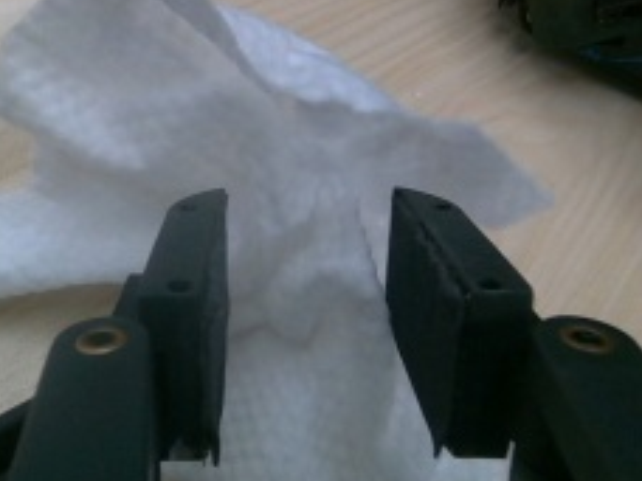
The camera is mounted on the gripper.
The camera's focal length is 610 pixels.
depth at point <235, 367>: 10.7 cm
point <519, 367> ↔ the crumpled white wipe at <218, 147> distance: 5.2 cm
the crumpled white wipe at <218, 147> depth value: 9.4 cm
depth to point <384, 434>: 10.5 cm
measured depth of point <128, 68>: 9.2 cm
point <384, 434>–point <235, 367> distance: 2.7 cm
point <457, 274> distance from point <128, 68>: 5.8 cm
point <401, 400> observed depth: 10.6 cm
